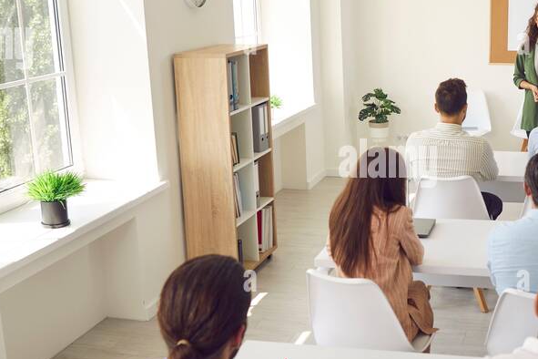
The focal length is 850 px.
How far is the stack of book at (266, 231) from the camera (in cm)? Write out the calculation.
Edges: (265, 206), (265, 253)
Actual size ≈ 30.7 cm
Size in pixels = 253 − 206 = 47 px
Distance from the camera = focal length × actual size ÷ size in pixels = 850 × 30.7 ÷ 47 = 555.2 cm
